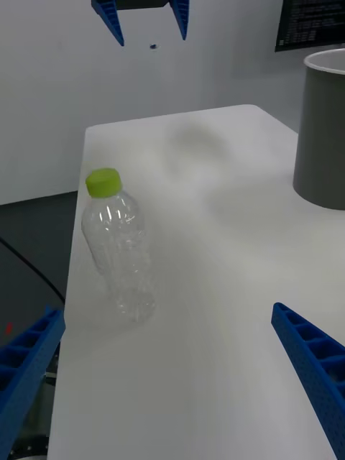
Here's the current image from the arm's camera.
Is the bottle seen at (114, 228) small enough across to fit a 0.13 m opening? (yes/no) Yes
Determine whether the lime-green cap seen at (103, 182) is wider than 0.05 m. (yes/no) No
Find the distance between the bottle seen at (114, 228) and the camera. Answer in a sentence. The distance from the camera to the bottle seen at (114, 228) is 0.263 m.
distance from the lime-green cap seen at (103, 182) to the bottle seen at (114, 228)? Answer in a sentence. A string stretched from the lime-green cap seen at (103, 182) to the bottle seen at (114, 228) would measure 0.043 m.
